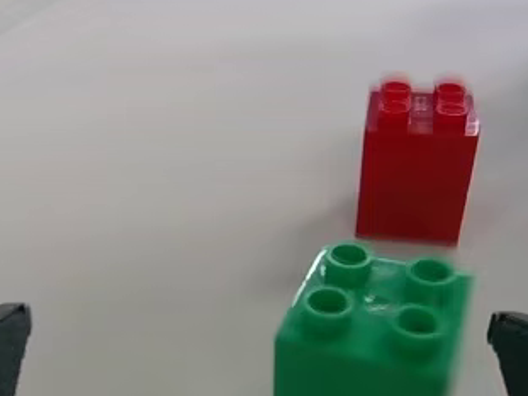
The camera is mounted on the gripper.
What's the grasp width for the red cube @ (x=418, y=160)?
(1) 32 millimeters
(2) 61 millimeters
1
Need the farther of the red cube @ (x=418, y=160) and the green cube @ (x=369, y=373) from the camera.
(1) the red cube
(2) the green cube
1
Determine the length of the red cube @ (x=418, y=160).
(1) 16 millimeters
(2) 50 millimeters
(3) 88 millimeters
(4) 28 millimeters
2
